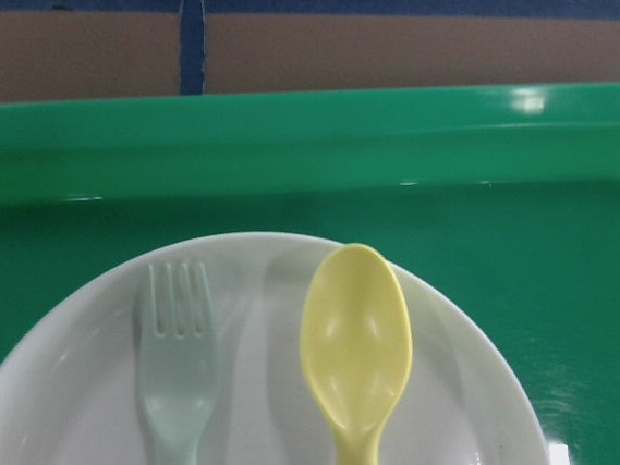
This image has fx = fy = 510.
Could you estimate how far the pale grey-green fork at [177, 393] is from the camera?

Estimated at 16.4 cm.

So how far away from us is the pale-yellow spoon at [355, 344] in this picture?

15.7 cm.

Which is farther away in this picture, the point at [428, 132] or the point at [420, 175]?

That would be the point at [420, 175].

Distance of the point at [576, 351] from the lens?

Its depth is about 18.0 cm.

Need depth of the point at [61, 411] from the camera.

Looks like 16.4 cm.

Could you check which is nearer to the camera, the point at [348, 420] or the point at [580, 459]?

Should be the point at [348, 420].

